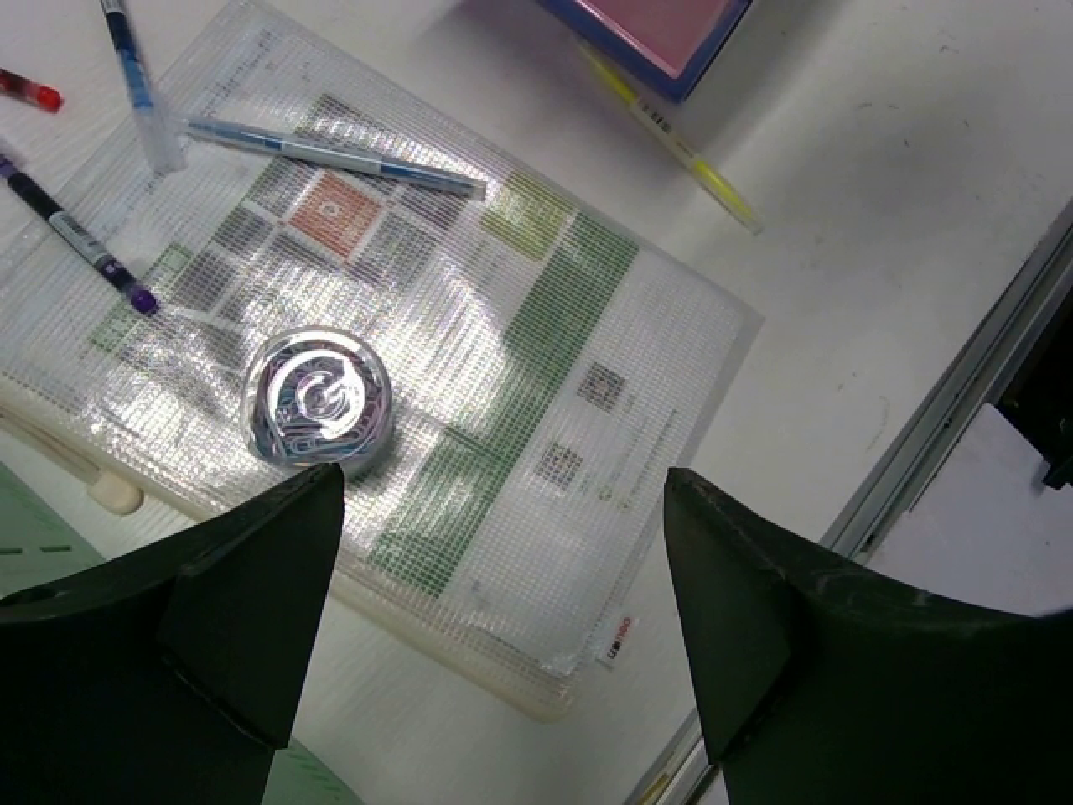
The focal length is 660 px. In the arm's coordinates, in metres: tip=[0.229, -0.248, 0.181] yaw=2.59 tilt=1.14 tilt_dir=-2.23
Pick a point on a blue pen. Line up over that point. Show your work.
Blue pen: pixel (151, 113)
Going straight down, the gripper lands at: (440, 528)
Gap right in the image ≈ -0.149 m
Gap up in the image ≈ 0.197 m
Image right, in the arm's axes = (cos(yaw), sin(yaw)) = (cos(2.59), sin(2.59)) = (-0.852, 0.524)
Image up, in the arm's axes = (-sin(yaw), cos(yaw)) = (-0.524, -0.852)
Move = gap right * image right + gap up * image up = -0.149 * (-0.852, 0.524) + 0.197 * (-0.524, -0.852) = (0.024, -0.246) m
New position = tip + move = (0.229, -0.248) + (0.024, -0.246) = (0.253, -0.494) m
Distance to move = sqrt(0.024^2 + (-0.246)^2) = 0.247 m
Lined up already (within 0.02 m)? 0.247 >= 0.02, so no
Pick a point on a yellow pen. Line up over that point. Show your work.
Yellow pen: pixel (642, 109)
Going straight down, the gripper lands at: (440, 528)
Gap right in the image ≈ 0.105 m
Gap up in the image ≈ 0.234 m
Image right, in the arm's axes = (cos(yaw), sin(yaw)) = (cos(2.59), sin(2.59)) = (-0.852, 0.524)
Image up, in the arm's axes = (-sin(yaw), cos(yaw)) = (-0.524, -0.852)
Move = gap right * image right + gap up * image up = 0.105 * (-0.852, 0.524) + 0.234 * (-0.524, -0.852) = (-0.212, -0.144) m
New position = tip + move = (0.229, -0.248) + (-0.212, -0.144) = (0.017, -0.392) m
Distance to move = sqrt((-0.212)^2 + (-0.144)^2) = 0.256 m
Lined up already (within 0.02 m)? 0.256 >= 0.02, so no
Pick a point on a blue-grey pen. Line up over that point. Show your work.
Blue-grey pen: pixel (225, 133)
Going straight down, the gripper lands at: (440, 528)
Gap right in the image ≈ -0.113 m
Gap up in the image ≈ 0.190 m
Image right, in the arm's axes = (cos(yaw), sin(yaw)) = (cos(2.59), sin(2.59)) = (-0.852, 0.524)
Image up, in the arm's axes = (-sin(yaw), cos(yaw)) = (-0.524, -0.852)
Move = gap right * image right + gap up * image up = -0.113 * (-0.852, 0.524) + 0.190 * (-0.524, -0.852) = (-0.003, -0.221) m
New position = tip + move = (0.229, -0.248) + (-0.003, -0.221) = (0.226, -0.469) m
Distance to move = sqrt((-0.003)^2 + (-0.221)^2) = 0.221 m
Lined up already (within 0.02 m)? 0.221 >= 0.02, so no
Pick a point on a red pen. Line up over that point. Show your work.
Red pen: pixel (42, 96)
Going straight down, the gripper lands at: (440, 528)
Gap right in the image ≈ -0.195 m
Gap up in the image ≈ 0.199 m
Image right, in the arm's axes = (cos(yaw), sin(yaw)) = (cos(2.59), sin(2.59)) = (-0.852, 0.524)
Image up, in the arm's axes = (-sin(yaw), cos(yaw)) = (-0.524, -0.852)
Move = gap right * image right + gap up * image up = -0.195 * (-0.852, 0.524) + 0.199 * (-0.524, -0.852) = (0.062, -0.272) m
New position = tip + move = (0.229, -0.248) + (0.062, -0.272) = (0.291, -0.520) m
Distance to move = sqrt(0.062^2 + (-0.272)^2) = 0.279 m
Lined up already (within 0.02 m)? 0.279 >= 0.02, so no
